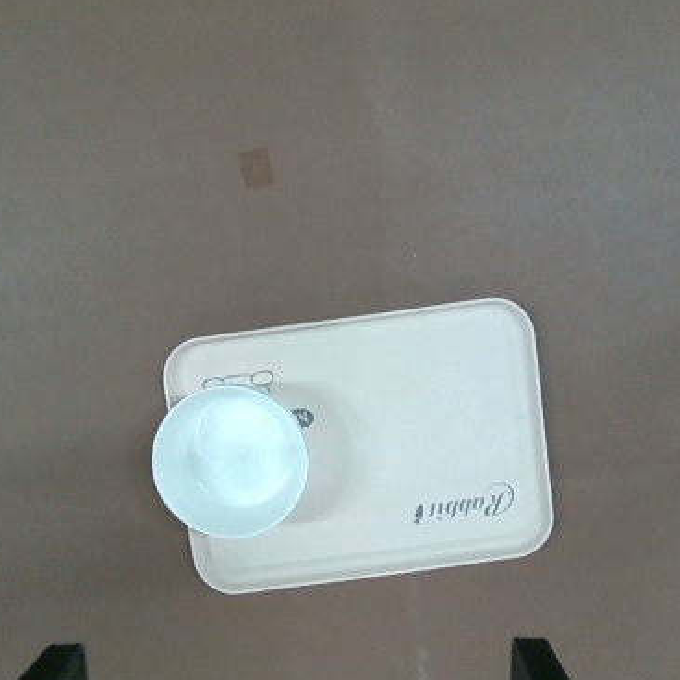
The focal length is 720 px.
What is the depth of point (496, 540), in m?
0.608
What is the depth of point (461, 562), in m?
0.610
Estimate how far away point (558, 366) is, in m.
0.593
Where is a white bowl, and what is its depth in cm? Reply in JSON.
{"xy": [228, 448], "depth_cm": 58.3}
